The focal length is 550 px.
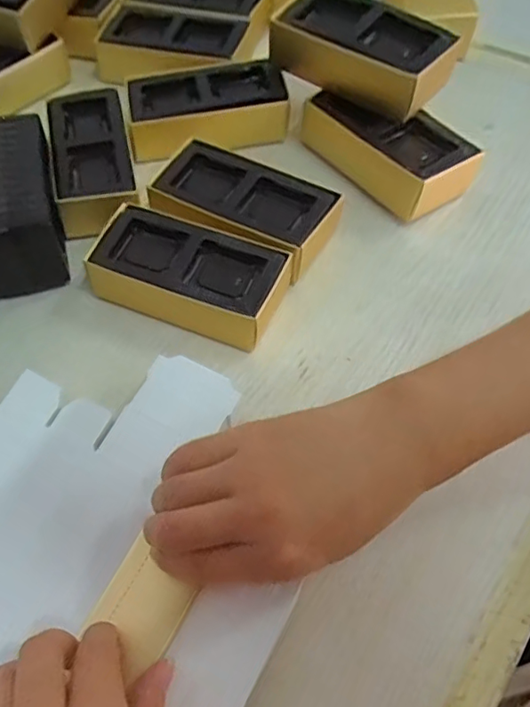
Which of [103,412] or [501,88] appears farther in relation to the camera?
[501,88]

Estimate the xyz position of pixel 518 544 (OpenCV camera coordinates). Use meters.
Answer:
(0.125, 0.098, 0.279)

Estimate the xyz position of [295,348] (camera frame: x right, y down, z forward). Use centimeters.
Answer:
(1.6, 0.0, 34.5)

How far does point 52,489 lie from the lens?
0.869 feet

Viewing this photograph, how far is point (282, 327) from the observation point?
35.3 cm

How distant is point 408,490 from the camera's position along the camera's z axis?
230 mm

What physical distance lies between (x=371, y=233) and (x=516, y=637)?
0.855 feet

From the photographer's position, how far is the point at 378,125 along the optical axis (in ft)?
1.374

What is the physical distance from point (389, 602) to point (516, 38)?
1.588 feet

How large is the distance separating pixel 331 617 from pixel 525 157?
14.67 inches

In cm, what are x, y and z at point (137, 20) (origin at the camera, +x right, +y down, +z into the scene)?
(-10.9, -26.3, 49.5)

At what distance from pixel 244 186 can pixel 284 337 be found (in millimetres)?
110

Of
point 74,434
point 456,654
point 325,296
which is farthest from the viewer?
point 325,296

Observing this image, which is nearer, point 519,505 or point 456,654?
point 456,654

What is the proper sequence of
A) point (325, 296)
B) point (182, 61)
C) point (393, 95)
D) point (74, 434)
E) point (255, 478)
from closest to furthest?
1. point (255, 478)
2. point (74, 434)
3. point (325, 296)
4. point (393, 95)
5. point (182, 61)

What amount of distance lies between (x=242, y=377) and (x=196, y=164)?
0.160 meters

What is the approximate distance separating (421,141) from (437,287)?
4.05 inches

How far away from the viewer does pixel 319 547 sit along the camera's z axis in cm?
20.8

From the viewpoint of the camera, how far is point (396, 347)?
1.147 feet

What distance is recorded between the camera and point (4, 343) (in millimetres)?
338

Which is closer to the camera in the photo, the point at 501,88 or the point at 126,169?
the point at 126,169

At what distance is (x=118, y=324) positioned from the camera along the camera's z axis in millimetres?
348

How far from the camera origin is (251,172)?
1.270ft
